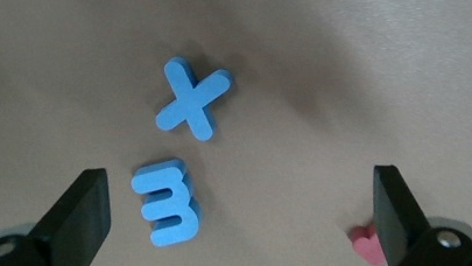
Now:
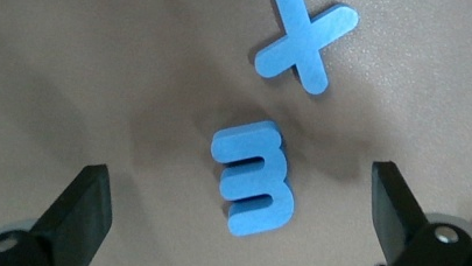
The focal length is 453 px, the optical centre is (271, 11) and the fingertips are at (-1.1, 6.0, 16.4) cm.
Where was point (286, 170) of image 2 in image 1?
[189, 197]
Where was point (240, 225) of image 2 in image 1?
[160, 238]
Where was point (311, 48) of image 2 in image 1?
[196, 107]
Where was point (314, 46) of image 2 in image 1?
[198, 105]
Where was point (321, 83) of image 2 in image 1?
[206, 132]
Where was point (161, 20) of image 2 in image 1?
[87, 90]
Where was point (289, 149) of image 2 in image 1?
[193, 180]
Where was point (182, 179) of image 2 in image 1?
[118, 204]
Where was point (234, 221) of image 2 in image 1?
[155, 235]
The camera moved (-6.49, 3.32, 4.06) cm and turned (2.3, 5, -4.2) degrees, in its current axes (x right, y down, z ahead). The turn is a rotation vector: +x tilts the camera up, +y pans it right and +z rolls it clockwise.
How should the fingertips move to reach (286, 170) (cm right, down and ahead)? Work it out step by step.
Same point in image 1: (189, 197)
Lens distortion: small
Corrected for the turn = (189, 197) rotated by (-2.3, -5, 4.2) degrees = (131, 215)
Parallax in x = 131 - 286 = -155 px
Pixels from centre = 131 - 271 = -140 px
Depth = (focal length * move right - pixels from centre * move ahead) / parallax = (453 * (-6.49) - (-140) * 4.06) / (-155) = (-2939.97 - (-568.4)) / (-155) = -2371.57 / (-155) = 15.3 cm
Right of the camera = (x - centre x) * depth / focal length = (286 - 271) * 15.3 / 453 = 0.5 cm
Down from the camera = (y - centre y) * depth / focal length = (170 - 11) * 15.3 / 453 = 5.4 cm
From the fingertips = (right, down, depth) - fingertips = (0.5, 5.4, 15.3) - (-1.1, 6.0, 16.4) = (1.6, -0.6, -1.1) cm
Between the fingers? yes
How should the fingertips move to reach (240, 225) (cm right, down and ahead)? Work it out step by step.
Same point in image 1: (160, 238)
Lens distortion: small
Corrected for the turn = (160, 238) rotated by (-2.3, -5, 4.2) degrees = (96, 257)
Parallax in x = 96 - 240 = -144 px
Pixels from centre = 96 - 271 = -175 px
Depth = (focal length * move right - pixels from centre * move ahead) / parallax = (453 * (-6.49) - (-175) * 4.06) / (-144) = (-2939.97 - (-710.5)) / (-144) = -2229.47 / (-144) = 15.5 cm
Right of the camera = (x - centre x) * depth / focal length = (240 - 271) * 15.5 / 453 = -1.1 cm
Down from the camera = (y - centre y) * depth / focal length = (225 - 11) * 15.5 / 453 = 7.3 cm
From the fingertips = (right, down, depth) - fingertips = (-1.1, 7.3, 15.5) - (-1.1, 6.0, 16.4) = (0.0, 1.3, -0.9) cm
Between the fingers? maybe
